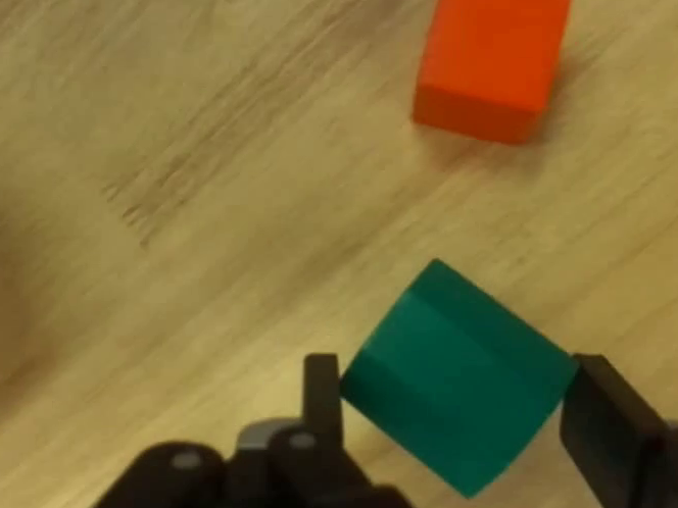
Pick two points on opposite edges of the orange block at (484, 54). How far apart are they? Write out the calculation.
Physical size ≈ 3.3 cm
Endpoints: (425, 42), (558, 71)
Size in the image = √((558 - 425)² + (71 - 42)²) = 136 px
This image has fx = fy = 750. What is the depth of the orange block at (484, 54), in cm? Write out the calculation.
Distance from the camera = focal length × physical size / size in the image = 750 × 3.3 / 136 = 18.2 cm
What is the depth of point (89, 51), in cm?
22.4
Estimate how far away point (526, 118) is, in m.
0.19
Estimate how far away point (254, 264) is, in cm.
21.5
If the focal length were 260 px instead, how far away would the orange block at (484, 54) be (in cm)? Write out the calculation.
Distance from the camera = focal length × physical size / size in the image = 260 × 3.3 / 136 = 6.3 cm
